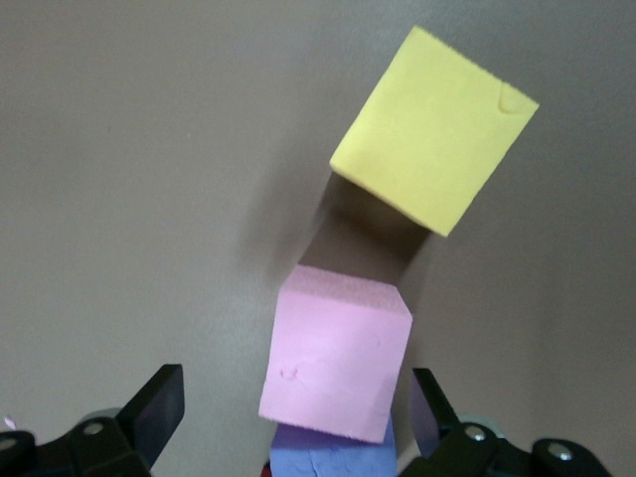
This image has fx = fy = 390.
which way do i move the gripper sideways to line up with the pink block at (341, 325)?
Right.
Is the pink block at (341, 325) positioned on the right or on the left of the yellow block at (438, 123), as seen in the image?
Left.
In the image, which vertical direction moves the gripper away from the pink block at (341, 325)?
Down.
